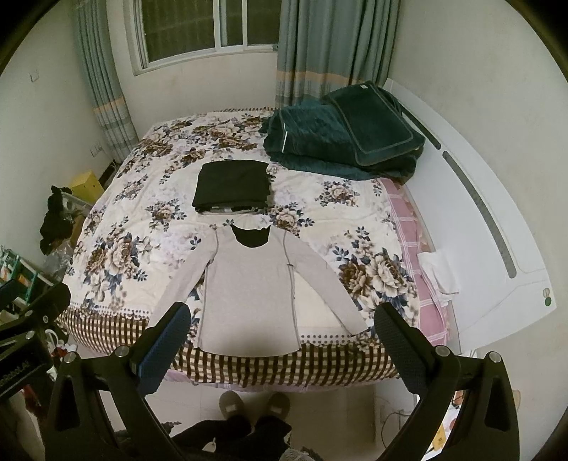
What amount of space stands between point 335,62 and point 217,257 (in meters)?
1.69

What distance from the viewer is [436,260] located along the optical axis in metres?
0.81

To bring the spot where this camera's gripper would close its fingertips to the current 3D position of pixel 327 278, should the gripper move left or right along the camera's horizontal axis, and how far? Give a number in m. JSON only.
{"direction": "right", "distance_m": 0.169}

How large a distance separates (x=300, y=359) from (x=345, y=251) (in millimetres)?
450

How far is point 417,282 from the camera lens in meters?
0.77

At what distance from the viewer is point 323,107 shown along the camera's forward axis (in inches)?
43.43

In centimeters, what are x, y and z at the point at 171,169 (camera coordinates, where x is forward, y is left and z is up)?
(110.1, 63.3, 40.7)

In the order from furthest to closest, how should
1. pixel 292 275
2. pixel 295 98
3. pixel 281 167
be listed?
pixel 295 98 > pixel 281 167 > pixel 292 275

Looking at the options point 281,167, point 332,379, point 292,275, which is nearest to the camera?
point 332,379

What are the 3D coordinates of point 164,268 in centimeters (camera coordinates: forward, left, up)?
(76.6, 45.7, -11.3)

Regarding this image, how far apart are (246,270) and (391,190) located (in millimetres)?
875

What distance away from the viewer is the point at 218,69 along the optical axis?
54.32 inches

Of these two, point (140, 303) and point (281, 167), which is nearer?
point (140, 303)

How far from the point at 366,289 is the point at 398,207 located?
0.52 metres

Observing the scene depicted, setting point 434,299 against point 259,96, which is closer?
point 434,299

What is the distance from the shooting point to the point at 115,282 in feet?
2.33

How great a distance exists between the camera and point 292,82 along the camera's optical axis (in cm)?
143.7

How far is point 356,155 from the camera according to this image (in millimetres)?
1012

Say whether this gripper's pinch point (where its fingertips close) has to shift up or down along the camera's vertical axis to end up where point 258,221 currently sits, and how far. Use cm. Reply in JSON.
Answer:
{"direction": "up", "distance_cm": 11.4}

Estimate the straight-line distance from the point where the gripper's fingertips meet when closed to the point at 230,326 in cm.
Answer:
60.4

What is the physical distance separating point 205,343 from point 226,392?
521 millimetres

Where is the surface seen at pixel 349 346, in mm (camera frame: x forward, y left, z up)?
(637, -228, -355)

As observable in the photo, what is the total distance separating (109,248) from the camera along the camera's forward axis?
0.80 meters

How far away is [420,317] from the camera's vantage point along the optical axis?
68.2 centimetres

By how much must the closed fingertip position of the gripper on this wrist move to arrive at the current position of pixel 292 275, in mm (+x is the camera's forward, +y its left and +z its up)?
(649, -41, -93)

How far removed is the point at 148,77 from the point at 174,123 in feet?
2.19

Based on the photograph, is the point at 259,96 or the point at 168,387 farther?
the point at 259,96
